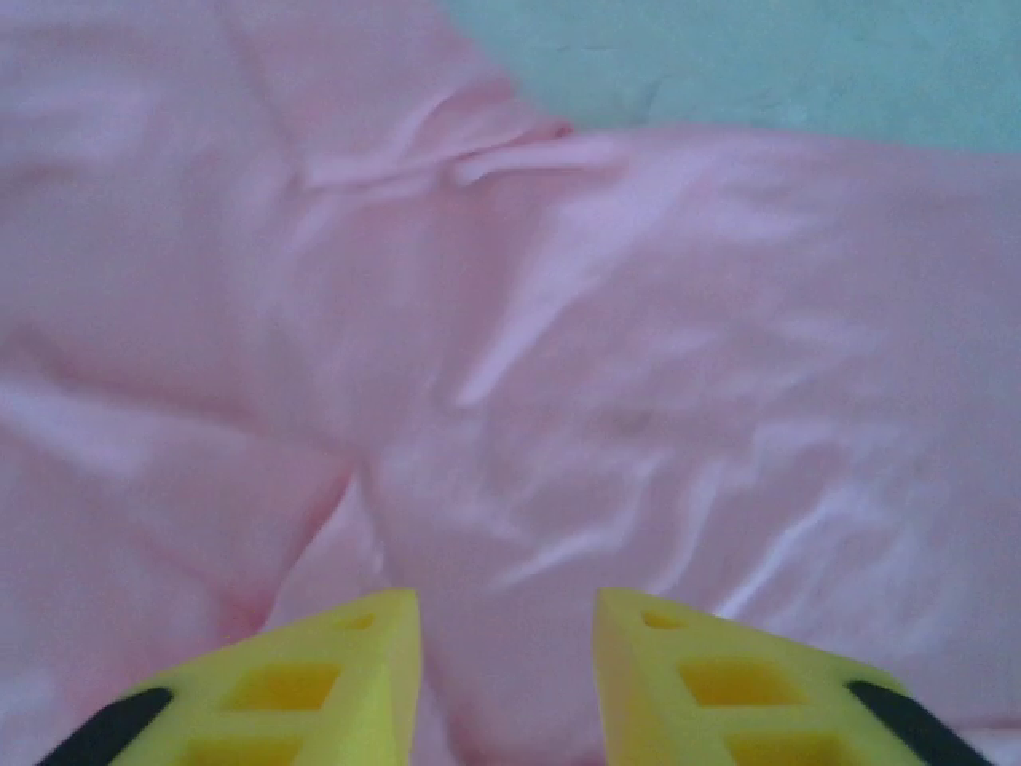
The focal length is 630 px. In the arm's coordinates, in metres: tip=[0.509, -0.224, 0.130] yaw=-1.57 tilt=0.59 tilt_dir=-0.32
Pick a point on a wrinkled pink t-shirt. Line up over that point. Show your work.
Wrinkled pink t-shirt: pixel (638, 353)
Going straight down, the gripper lands at: (436, 534)
Offset right in the image: about 0.066 m
Offset up in the image: about 0.057 m
Image right, in the arm's axes = (cos(yaw), sin(yaw)) = (cos(-1.57), sin(-1.57)) = (0.001, -1.000)
Image up, in the arm's axes = (-sin(yaw), cos(yaw)) = (1.000, 0.001)
Move = offset right * image right + offset up * image up = 0.066 * (0.001, -1.000) + 0.057 * (1.000, 0.001) = (0.057, -0.066) m
Target = tip + move = (0.509, -0.224) + (0.057, -0.066) = (0.566, -0.290) m
Length of the move = sqrt(0.057^2 + (-0.066)^2) = 0.087 m
Lined up already (within 0.02 m)? 0.087 >= 0.02, so no
